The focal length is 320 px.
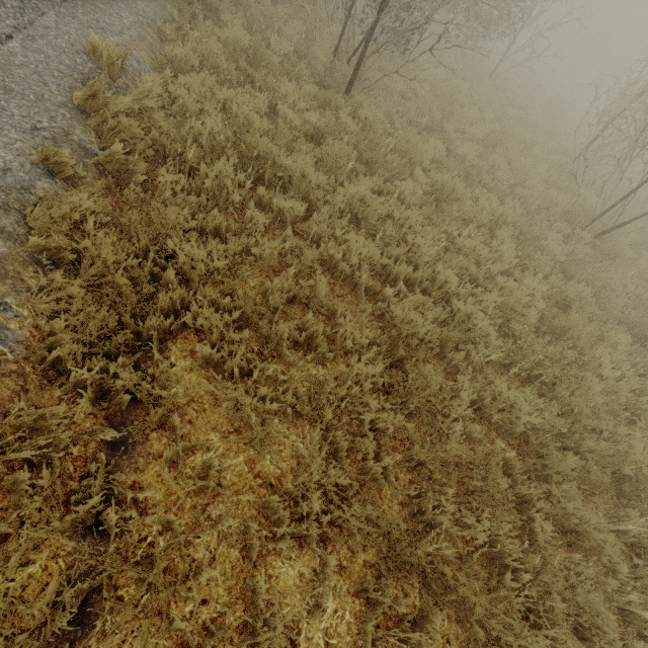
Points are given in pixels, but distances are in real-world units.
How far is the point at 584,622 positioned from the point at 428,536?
5.32 ft

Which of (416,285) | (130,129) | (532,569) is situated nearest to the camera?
(532,569)

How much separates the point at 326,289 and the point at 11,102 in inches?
147

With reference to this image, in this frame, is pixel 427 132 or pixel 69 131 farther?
pixel 427 132

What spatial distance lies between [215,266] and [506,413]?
3.72 metres

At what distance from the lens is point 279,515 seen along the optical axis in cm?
249

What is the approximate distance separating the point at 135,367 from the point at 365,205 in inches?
168

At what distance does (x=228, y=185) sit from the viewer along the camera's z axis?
13.1 ft

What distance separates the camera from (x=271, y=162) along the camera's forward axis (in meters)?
4.83

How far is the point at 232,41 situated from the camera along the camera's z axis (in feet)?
21.4

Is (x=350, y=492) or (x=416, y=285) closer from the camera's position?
(x=350, y=492)

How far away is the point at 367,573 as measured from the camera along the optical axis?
106 inches

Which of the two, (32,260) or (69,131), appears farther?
(69,131)

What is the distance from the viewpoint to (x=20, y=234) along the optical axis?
2.70 m

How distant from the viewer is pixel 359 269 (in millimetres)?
4426

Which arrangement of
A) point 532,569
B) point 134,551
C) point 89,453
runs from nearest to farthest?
1. point 134,551
2. point 89,453
3. point 532,569

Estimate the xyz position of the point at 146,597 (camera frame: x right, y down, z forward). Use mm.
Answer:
(-1170, 1803, 2133)

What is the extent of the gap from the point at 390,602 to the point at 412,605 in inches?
15.4

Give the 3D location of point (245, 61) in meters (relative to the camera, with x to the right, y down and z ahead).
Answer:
(-1.67, -5.58, 6.88)

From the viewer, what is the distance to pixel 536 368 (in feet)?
15.8

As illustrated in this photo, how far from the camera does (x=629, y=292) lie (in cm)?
797

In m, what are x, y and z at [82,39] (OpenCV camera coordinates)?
(-3.27, -3.85, 4.39)
